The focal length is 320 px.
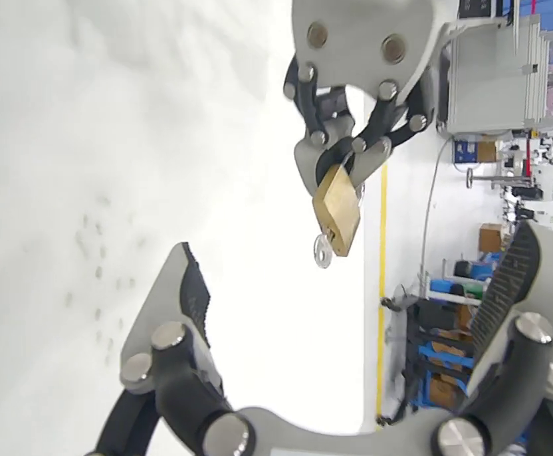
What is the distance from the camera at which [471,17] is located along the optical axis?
7.879 ft

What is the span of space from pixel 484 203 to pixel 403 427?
568.6 centimetres

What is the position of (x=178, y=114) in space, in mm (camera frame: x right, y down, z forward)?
(-77, -90, 265)

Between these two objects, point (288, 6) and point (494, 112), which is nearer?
point (288, 6)

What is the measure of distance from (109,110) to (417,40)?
0.201 m

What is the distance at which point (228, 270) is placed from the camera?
12.44 inches

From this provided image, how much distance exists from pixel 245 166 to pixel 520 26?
11.467 feet

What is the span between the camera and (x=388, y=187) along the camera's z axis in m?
2.191

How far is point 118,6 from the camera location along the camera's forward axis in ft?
0.742

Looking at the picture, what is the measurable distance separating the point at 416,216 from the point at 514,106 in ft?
4.489

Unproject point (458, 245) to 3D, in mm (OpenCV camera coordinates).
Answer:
(2338, 224, 3813)

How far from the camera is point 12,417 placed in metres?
0.209

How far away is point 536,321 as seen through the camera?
0.065 meters

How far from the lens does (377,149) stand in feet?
0.549

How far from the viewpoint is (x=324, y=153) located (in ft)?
0.574

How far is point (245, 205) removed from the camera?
323mm

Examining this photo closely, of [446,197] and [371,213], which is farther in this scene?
[446,197]

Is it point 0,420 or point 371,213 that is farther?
point 371,213

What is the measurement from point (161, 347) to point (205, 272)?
0.709 ft

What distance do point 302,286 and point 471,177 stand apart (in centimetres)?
439.2

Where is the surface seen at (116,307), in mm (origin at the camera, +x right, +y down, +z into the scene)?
(-115, 57, 247)

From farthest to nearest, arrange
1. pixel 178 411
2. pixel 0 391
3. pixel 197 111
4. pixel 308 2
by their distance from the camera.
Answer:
pixel 197 111, pixel 0 391, pixel 308 2, pixel 178 411

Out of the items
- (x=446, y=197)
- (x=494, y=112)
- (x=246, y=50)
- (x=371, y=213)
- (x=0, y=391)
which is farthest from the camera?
(x=446, y=197)
